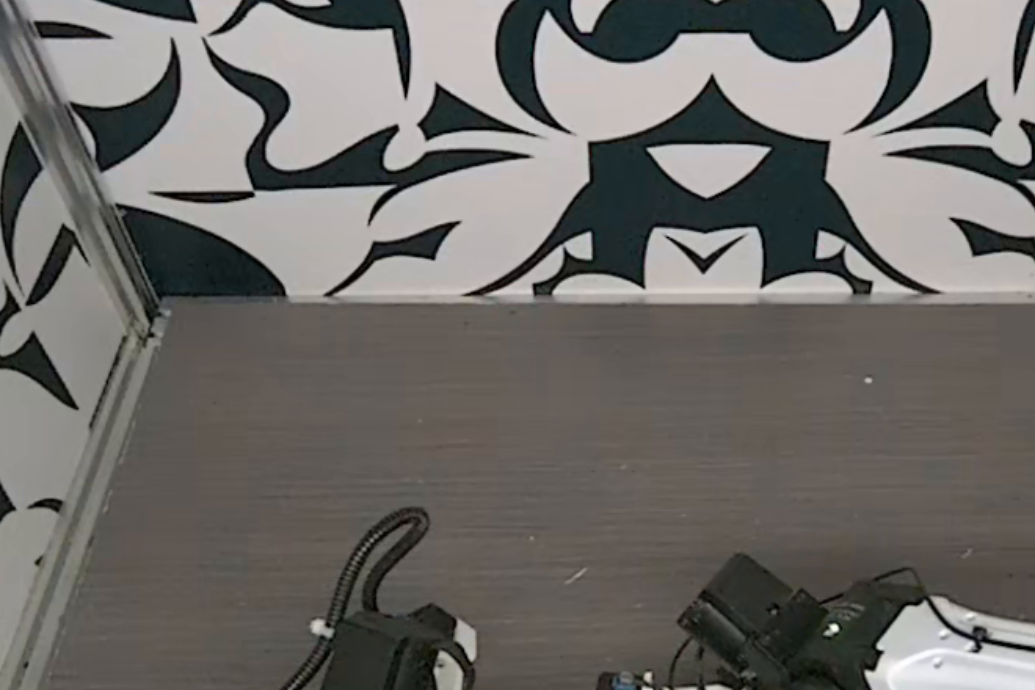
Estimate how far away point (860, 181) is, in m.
1.17
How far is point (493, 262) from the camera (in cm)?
124.0
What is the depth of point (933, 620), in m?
0.63
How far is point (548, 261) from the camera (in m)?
1.23
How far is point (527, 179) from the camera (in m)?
1.16
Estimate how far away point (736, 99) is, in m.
1.10
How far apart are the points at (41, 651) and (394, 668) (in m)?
0.52
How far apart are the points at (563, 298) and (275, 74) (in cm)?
36.2
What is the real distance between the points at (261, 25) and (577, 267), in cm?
38.6
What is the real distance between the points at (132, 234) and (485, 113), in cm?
39.6
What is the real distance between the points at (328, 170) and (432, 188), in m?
0.10
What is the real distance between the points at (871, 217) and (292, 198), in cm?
57.6
